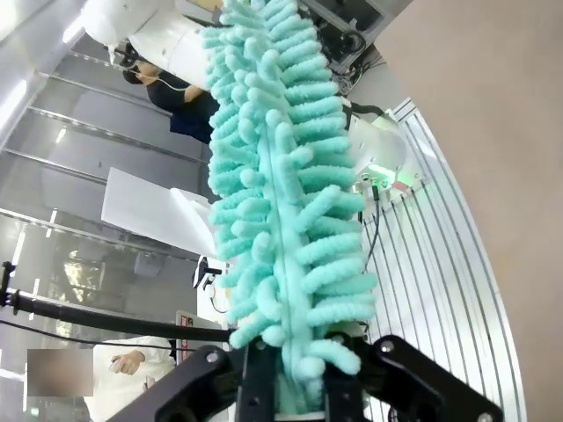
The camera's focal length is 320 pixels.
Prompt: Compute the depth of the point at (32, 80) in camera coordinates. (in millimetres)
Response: 2233 millimetres or so.

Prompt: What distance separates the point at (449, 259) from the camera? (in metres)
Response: 0.554 metres.

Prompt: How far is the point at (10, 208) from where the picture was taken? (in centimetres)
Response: Roughly 191.9 centimetres from the viewpoint.

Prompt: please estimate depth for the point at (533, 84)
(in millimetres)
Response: Approximately 334 millimetres.

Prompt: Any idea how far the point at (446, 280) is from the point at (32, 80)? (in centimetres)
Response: About 358.9 centimetres.

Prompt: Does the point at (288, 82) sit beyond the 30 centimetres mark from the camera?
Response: Nope

